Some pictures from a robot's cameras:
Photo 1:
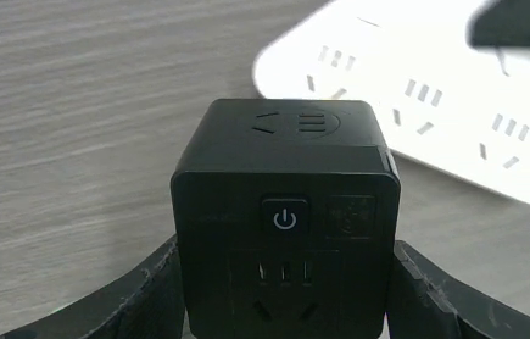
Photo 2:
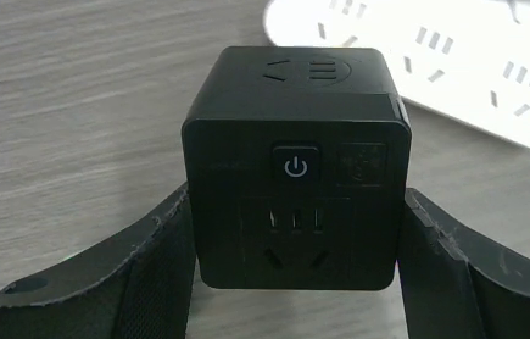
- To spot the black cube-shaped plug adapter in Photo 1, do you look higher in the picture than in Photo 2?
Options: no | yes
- no
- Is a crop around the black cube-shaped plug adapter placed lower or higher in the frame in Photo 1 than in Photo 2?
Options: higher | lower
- lower
